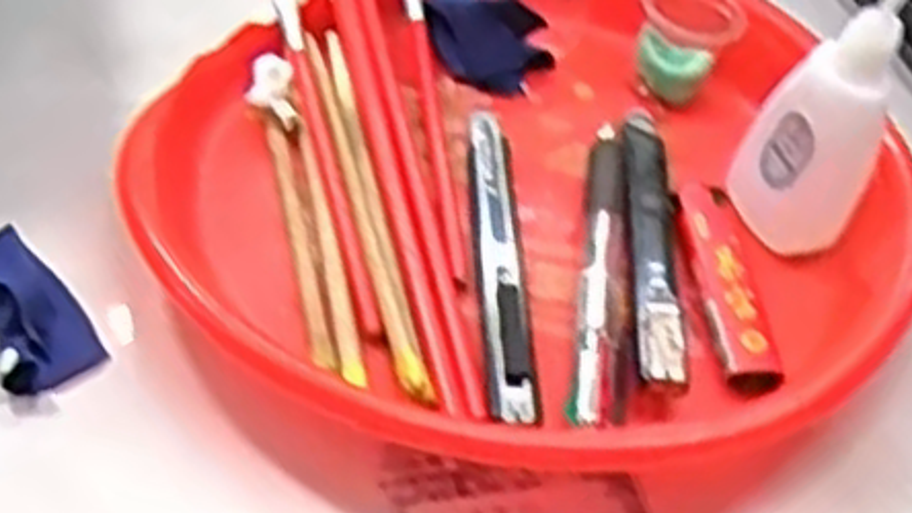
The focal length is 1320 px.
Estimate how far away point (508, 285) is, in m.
0.415
